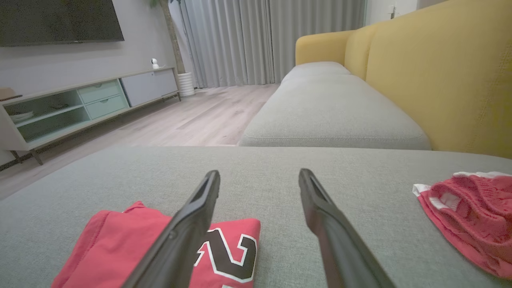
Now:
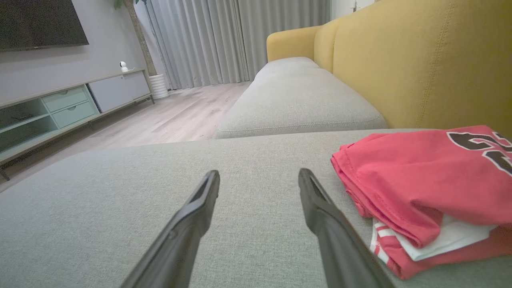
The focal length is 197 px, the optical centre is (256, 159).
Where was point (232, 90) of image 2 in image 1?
[257, 92]
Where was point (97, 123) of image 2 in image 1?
[126, 116]
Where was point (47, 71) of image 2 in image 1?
[84, 64]
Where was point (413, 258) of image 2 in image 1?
out of view
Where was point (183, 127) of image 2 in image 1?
[207, 126]
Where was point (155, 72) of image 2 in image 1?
[184, 70]
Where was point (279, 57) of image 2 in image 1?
[308, 61]
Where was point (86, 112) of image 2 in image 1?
[117, 105]
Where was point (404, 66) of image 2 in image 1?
[456, 81]
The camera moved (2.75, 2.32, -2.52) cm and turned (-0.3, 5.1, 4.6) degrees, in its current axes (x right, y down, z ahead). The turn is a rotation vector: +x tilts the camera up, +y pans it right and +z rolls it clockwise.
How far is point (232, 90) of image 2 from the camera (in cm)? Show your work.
Match in image 1: (257, 92)
Lens distortion: small
Without the rotation = (257, 92) rotated by (0.3, -5.1, -4.6) degrees = (234, 91)
Disparity in x = 234 - 232 = 2 px, too small to triangulate
Depth ≈ 297.9 cm
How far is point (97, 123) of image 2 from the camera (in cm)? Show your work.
Match in image 1: (126, 116)
Lens distortion: small
Without the rotation = (126, 116) rotated by (0.3, -5.1, -4.6) degrees = (96, 124)
Disparity in x = 96 - 97 = -1 px, too small to triangulate
Depth ≈ 242.4 cm
